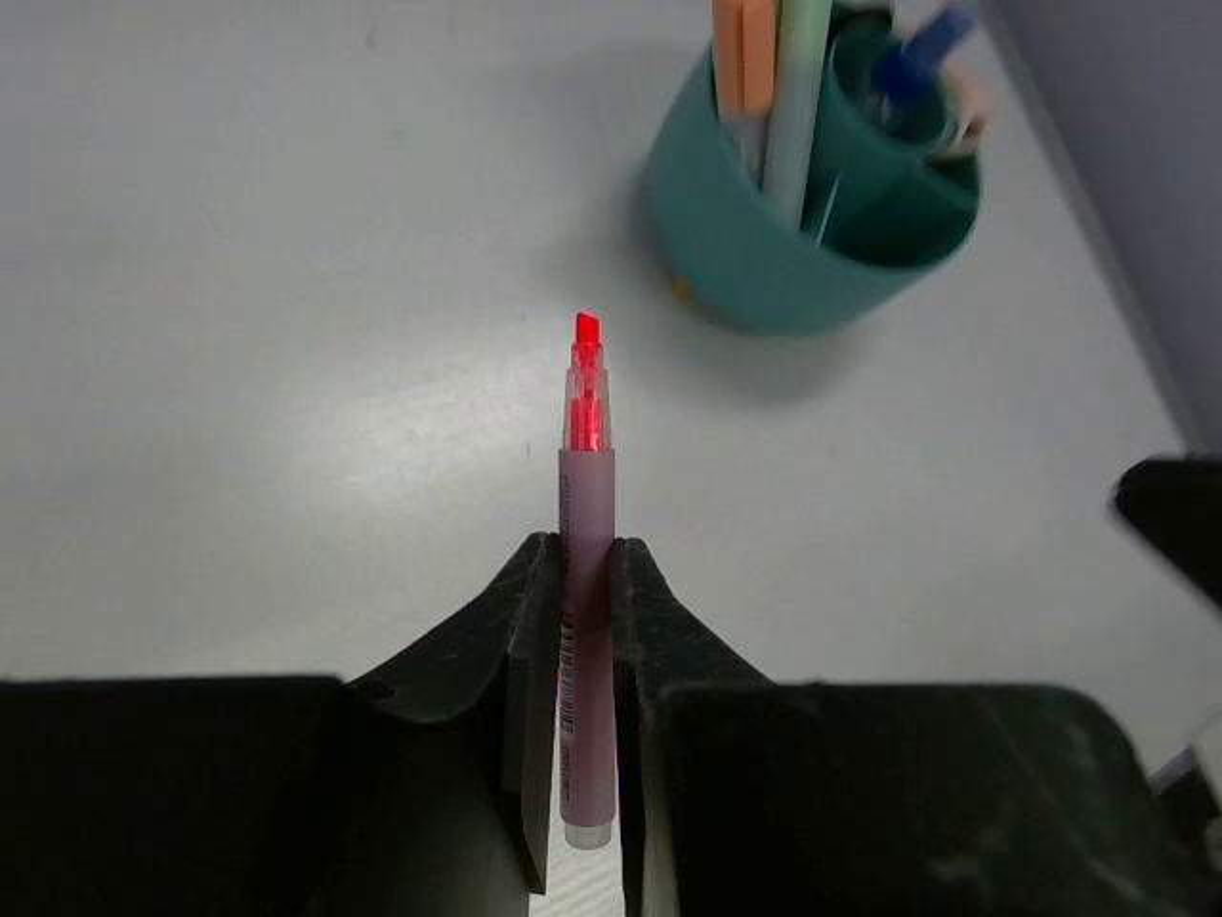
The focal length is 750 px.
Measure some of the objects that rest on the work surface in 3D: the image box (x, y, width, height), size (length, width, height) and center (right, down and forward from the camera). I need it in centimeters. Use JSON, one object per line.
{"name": "teal pen holder", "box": [643, 21, 337, 313], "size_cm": [14.5, 9.4, 11.5], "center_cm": [8.5, -11.6, 35.0]}

